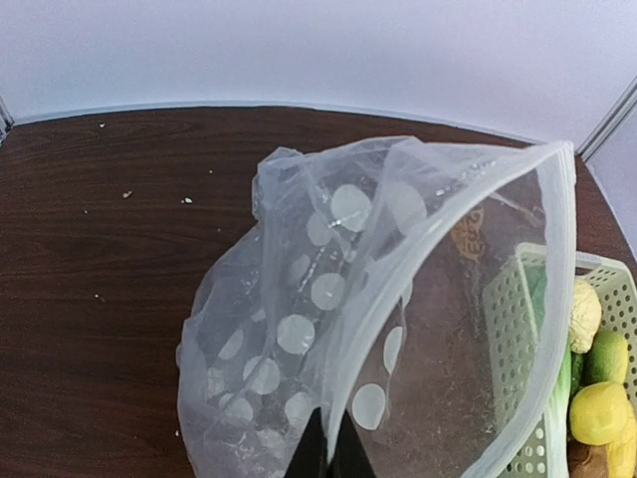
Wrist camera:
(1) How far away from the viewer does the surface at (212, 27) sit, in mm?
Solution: It's about 355 millimeters away.
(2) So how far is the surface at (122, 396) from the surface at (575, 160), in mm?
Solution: Roughly 836 millimeters.
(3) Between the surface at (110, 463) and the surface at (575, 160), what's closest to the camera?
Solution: The surface at (110, 463) is nearer.
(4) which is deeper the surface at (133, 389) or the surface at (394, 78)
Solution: The surface at (394, 78) is further away.
